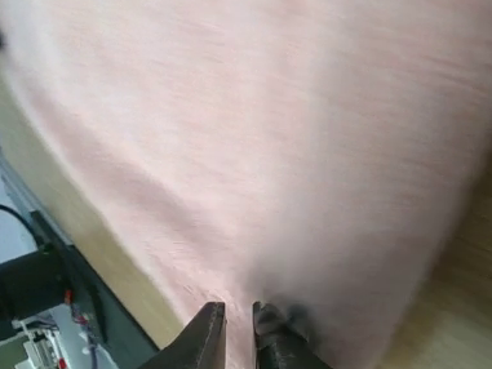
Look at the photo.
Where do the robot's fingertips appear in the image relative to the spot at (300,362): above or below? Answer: In the image, the robot's fingertips are above the spot at (300,362).
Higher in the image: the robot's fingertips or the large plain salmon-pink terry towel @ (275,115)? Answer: The large plain salmon-pink terry towel @ (275,115) is higher in the image.
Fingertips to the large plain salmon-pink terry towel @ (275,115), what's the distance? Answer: That's about 2.3 inches.
